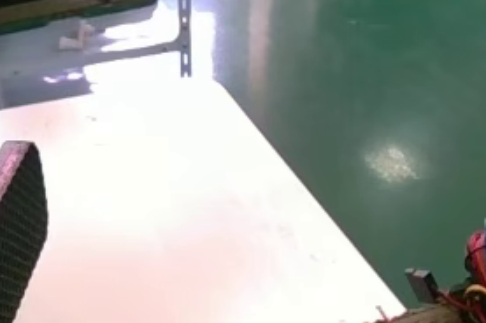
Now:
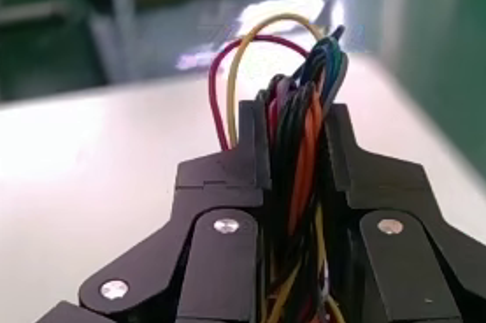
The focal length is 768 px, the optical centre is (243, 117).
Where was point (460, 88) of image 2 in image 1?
[318, 99]
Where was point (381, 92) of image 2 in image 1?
[225, 110]
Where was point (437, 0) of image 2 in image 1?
[297, 15]
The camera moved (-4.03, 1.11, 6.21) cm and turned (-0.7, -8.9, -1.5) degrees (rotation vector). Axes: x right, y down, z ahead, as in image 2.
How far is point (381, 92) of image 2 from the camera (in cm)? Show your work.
Match in image 1: (225, 110)
Lens distortion: small
Without the rotation = (225, 110) rotated by (0.7, 8.9, 1.5) degrees = (345, 102)
Shift in x = 345 - 381 = -36 px
Pixels from centre = 345 - 243 = 102 px
Depth = (focal length * move right - pixels from centre * move ahead) / shift = (768 * (-4.03) - 102 * 6.21) / (-36) = (-3095.04 - 633.42) / (-36) = -3728.46 / (-36) = 103.6 cm
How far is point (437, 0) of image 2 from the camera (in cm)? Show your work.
Match in image 1: (297, 15)
Lens distortion: small
Without the rotation = (297, 15) rotated by (0.7, 8.9, 1.5) degrees = (422, 6)
Shift in x = 422 - 437 = -15 px
Pixels from centre = 422 - 243 = 179 px
Depth = (focal length * move right - pixels from centre * move ahead) / shift = (768 * (-4.03) - 179 * 6.21) / (-15) = (-3095.04 - 1111.59) / (-15) = -4206.63 / (-15) = 280.4 cm
